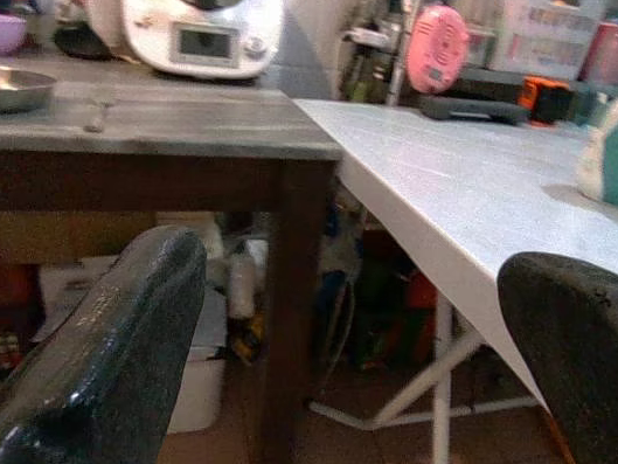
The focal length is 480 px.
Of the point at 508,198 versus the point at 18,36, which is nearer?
the point at 508,198

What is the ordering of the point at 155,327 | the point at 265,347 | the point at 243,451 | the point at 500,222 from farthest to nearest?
the point at 243,451
the point at 265,347
the point at 500,222
the point at 155,327

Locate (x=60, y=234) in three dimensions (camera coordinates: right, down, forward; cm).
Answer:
(-51.1, 0.5, 98.6)

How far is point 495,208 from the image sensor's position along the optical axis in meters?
0.417

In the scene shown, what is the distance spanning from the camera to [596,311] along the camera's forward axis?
2.77 inches

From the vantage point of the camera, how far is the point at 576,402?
76 millimetres

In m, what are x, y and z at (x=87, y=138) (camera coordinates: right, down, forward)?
(-0.226, -0.095, 0.486)

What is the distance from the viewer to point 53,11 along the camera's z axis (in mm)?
976

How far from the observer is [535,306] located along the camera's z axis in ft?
0.287

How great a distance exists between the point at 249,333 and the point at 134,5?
0.720 m

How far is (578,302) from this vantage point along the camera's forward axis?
75 mm

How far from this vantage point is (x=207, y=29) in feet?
2.812

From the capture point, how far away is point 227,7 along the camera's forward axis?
880 millimetres

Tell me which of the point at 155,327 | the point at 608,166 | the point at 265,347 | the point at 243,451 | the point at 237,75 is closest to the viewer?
the point at 155,327

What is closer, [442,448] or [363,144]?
[363,144]

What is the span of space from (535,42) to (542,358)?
39.88 inches

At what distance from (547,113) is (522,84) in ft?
0.306

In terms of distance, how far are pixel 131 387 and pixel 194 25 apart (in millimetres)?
901

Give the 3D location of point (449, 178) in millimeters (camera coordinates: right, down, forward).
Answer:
(147, -57, 490)

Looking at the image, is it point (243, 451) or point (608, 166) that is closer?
point (608, 166)

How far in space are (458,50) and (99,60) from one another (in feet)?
2.319

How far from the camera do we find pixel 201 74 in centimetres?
83.8

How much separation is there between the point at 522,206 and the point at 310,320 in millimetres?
373
